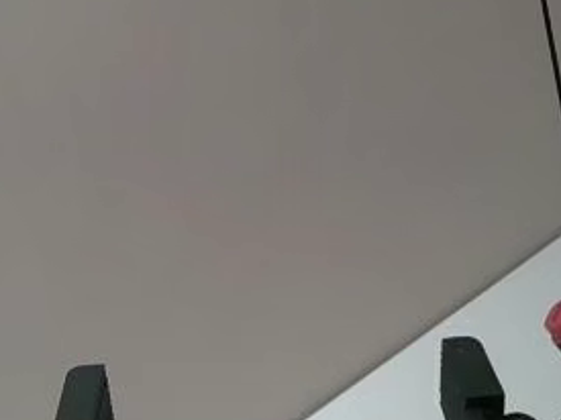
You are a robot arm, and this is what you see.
need distance the surface at x=196, y=9 to the surface at x=396, y=339
Answer: 21.2 cm
Does the surface at x=331, y=414 or the surface at x=196, y=9 sit farther from the camera?
Answer: the surface at x=331, y=414
Figure out whether the surface at x=145, y=145 or the surface at x=396, y=339 is nearer the camera.
Answer: the surface at x=145, y=145
Find the distance between the surface at x=145, y=333 and the camera.
Answer: 35.8 cm
Taking depth into account, what's the distance between the surface at x=145, y=145 and the surface at x=92, y=133?
Answer: 2.4 cm
